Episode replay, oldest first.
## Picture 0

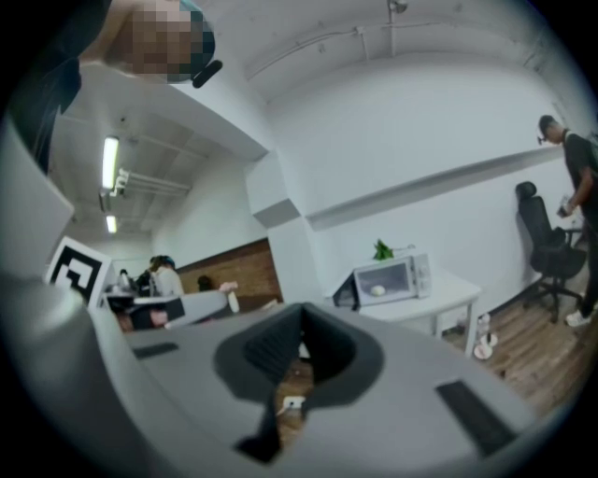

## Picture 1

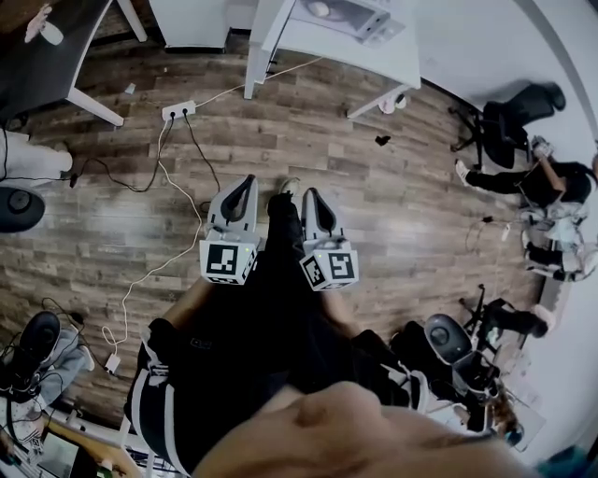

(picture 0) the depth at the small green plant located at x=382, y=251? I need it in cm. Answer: The camera is 76.1 cm from the small green plant located at x=382, y=251.
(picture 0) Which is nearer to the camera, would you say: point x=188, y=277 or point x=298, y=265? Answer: Point x=298, y=265, it seems.
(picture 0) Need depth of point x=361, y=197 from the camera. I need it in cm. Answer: About 103.7 cm.
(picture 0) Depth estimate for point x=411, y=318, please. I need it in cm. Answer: I'd estimate 49.9 cm.
